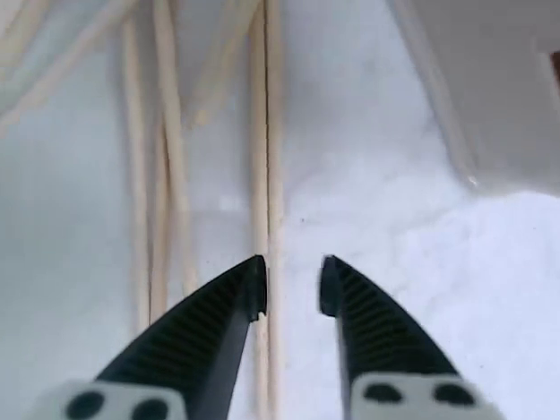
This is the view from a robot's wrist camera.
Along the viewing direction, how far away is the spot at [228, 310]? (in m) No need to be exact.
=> 0.11 metres
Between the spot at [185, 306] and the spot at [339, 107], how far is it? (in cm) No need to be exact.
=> 10 centimetres
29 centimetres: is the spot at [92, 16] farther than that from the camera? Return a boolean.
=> False
